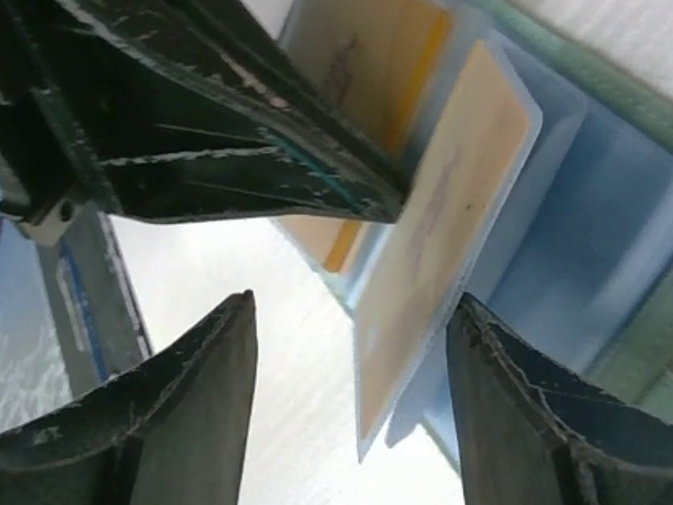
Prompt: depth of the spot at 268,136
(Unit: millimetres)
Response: Roughly 174 millimetres

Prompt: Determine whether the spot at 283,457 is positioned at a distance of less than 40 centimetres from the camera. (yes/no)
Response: Yes

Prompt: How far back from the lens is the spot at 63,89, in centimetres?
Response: Roughly 16.5 centimetres

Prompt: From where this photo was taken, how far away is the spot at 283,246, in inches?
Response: Roughly 9.9 inches

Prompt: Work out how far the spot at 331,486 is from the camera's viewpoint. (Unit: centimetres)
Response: Roughly 23.2 centimetres

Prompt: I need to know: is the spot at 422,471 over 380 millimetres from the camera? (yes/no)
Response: No

